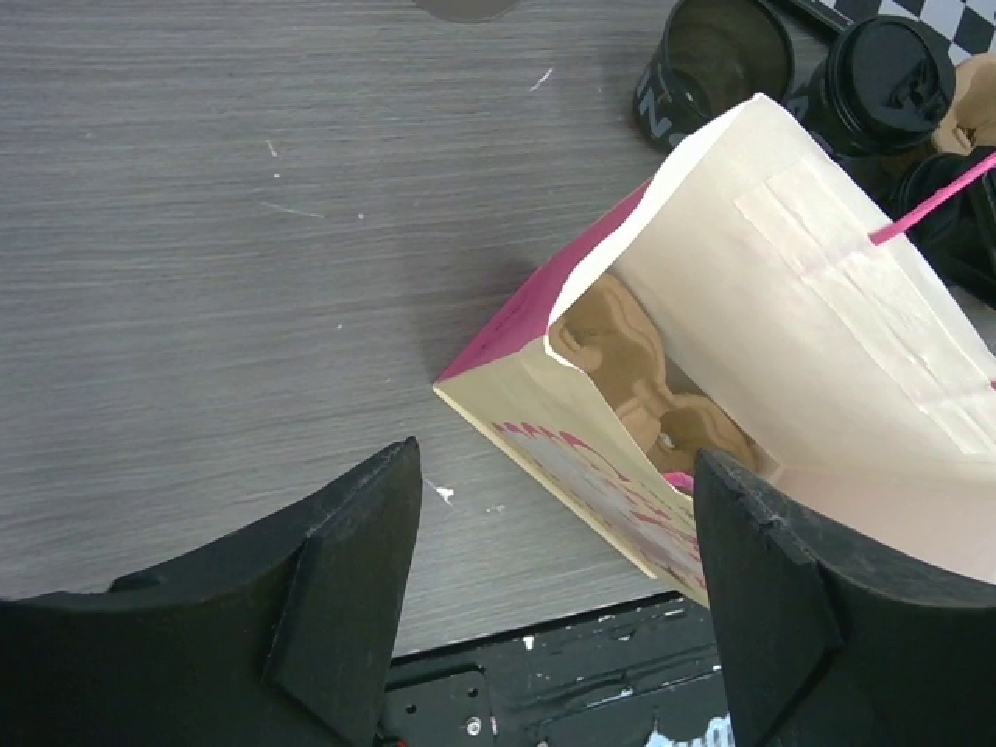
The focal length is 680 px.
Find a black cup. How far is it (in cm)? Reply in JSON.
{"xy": [870, 105], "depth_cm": 42.0}
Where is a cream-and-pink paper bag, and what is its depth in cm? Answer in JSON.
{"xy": [811, 319], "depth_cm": 28.8}
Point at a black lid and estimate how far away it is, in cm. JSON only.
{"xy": [898, 77], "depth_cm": 43.2}
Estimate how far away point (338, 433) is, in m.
0.430
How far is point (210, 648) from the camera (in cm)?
6.1
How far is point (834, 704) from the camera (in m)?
0.072
